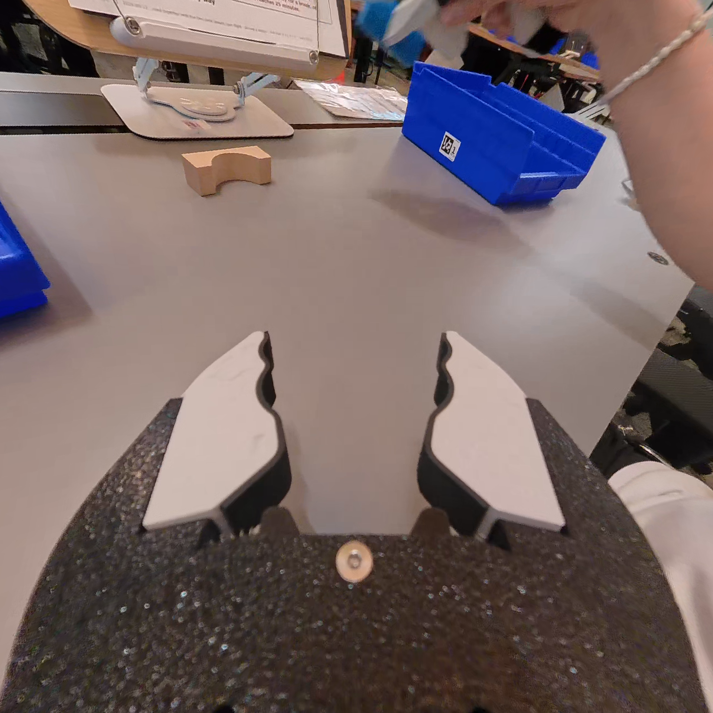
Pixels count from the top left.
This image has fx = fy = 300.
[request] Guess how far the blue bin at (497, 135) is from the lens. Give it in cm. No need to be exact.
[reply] 44 cm
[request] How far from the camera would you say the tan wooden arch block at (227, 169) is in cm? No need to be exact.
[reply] 34 cm
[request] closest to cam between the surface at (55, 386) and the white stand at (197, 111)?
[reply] the surface at (55, 386)
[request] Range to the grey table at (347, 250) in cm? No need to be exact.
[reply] 32 cm
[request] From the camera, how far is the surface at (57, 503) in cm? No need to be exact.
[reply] 15 cm
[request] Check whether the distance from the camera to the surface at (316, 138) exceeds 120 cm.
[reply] no
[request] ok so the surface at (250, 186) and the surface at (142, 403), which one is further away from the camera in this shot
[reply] the surface at (250, 186)
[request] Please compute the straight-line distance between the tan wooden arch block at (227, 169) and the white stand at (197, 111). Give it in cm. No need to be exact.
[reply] 17 cm
